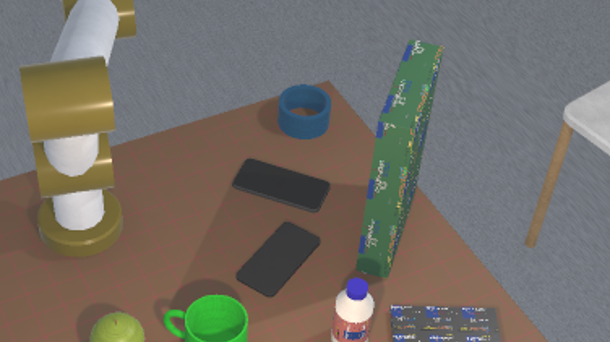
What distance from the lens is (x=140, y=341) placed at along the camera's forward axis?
1.453 meters

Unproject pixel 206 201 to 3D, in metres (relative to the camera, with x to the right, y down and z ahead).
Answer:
(-0.161, 0.050, 1.718)

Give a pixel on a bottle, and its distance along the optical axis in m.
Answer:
(352, 316), 1.465 m

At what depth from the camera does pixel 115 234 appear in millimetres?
1630

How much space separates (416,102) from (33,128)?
0.512 meters

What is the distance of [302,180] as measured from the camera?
1.755 metres

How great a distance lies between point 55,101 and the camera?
4.290 ft

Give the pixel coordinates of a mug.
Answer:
[213, 328]

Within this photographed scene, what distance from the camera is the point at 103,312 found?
1.544 meters

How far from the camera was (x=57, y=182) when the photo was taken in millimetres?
1512

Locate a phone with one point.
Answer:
(281, 185)

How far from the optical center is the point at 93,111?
1.323 meters

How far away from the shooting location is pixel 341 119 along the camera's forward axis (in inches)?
74.16

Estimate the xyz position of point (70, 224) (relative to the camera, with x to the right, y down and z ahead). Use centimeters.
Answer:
(-35.9, 8.2, 159.9)

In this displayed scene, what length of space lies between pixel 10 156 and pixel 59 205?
1.372 meters
